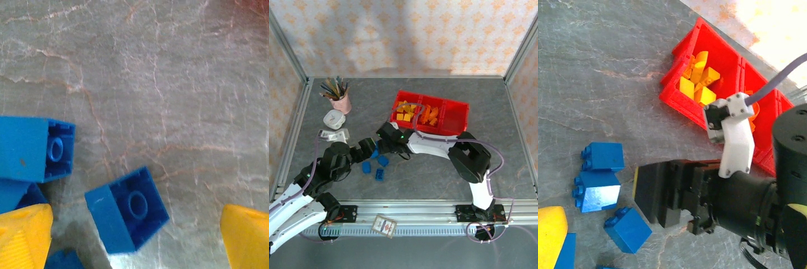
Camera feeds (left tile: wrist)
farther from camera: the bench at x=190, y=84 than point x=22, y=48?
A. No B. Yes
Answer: A
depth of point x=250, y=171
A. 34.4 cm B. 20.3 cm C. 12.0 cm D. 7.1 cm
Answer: C
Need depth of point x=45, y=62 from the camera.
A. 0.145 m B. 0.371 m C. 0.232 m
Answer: A
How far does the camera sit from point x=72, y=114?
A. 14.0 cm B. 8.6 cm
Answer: A
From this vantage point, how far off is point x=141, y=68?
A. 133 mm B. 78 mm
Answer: A
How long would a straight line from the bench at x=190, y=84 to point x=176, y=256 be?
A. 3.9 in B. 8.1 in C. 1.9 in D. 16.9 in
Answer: A
